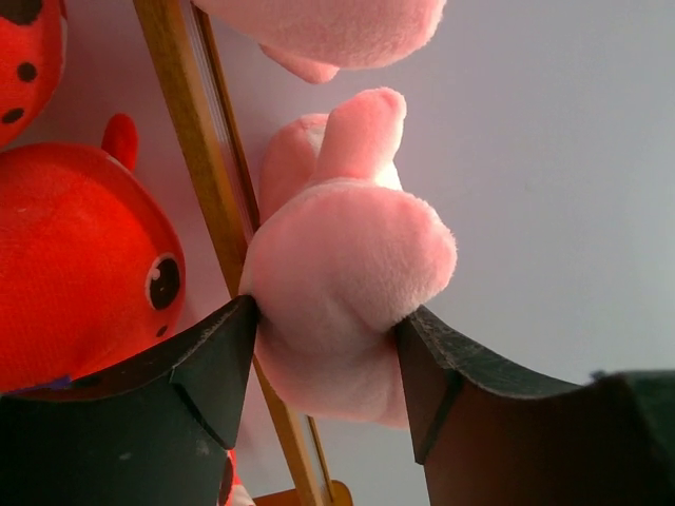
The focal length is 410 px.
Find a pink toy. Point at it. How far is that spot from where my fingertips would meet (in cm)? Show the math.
Where the fingertips would meet: pixel (324, 304), depth ≈ 14.9 cm
Pink toy: pixel (350, 252), depth ≈ 12.6 cm
Ahead = object depth − fingertip depth = 12.6 − 14.9 = -2.3 cm
Right of the fingertips ≈ 0.9 cm
Down from the fingertips ≈ -1.8 cm
Straight-line distance = √(ahead² + right² + down²) = √((-2.3)² + 0.9² + (-1.8)²) = 3.1 cm
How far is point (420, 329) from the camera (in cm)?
11.0
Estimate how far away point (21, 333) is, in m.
0.112
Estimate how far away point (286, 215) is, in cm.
13.5
